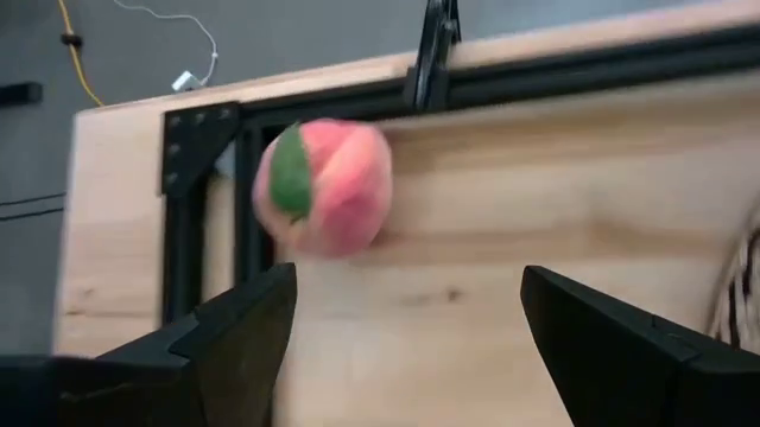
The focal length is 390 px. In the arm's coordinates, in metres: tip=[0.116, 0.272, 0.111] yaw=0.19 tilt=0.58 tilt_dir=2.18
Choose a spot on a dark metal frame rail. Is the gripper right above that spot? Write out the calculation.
Dark metal frame rail: at (570, 72)
Where the gripper would land: (454, 283)
Gap right in the image ≈ 0.072 m
Gap up in the image ≈ 0.123 m
Image right, in the arm's axes = (cos(yaw), sin(yaw)) = (cos(0.19), sin(0.19)) = (0.982, 0.189)
Image up, in the arm's axes = (-sin(yaw), cos(yaw)) = (-0.189, 0.982)
Move = gap right × image right + gap up × image up = 0.072 × (0.982, 0.189) + 0.123 × (-0.189, 0.982) = (0.047, 0.134) m
New position = tip + move = (0.116, 0.272) + (0.047, 0.134) = (0.163, 0.406) m
Length of the move = √(0.047² + 0.134²) = 0.142 m
Lined up (within 0.02 m)? 0.142 ≥ 0.02, so no
